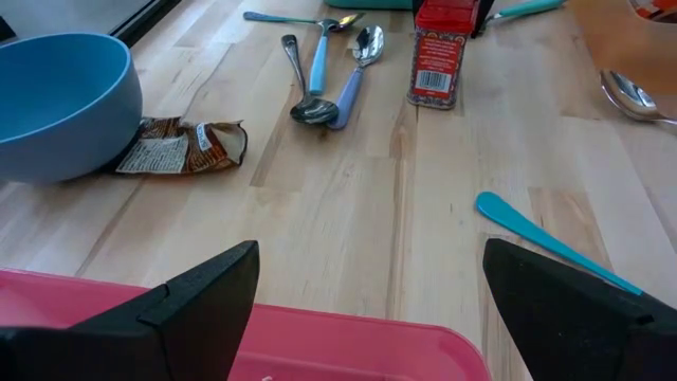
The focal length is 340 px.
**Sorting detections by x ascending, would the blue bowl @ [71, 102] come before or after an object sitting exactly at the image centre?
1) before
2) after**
1)

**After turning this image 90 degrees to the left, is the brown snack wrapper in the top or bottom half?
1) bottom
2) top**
1)

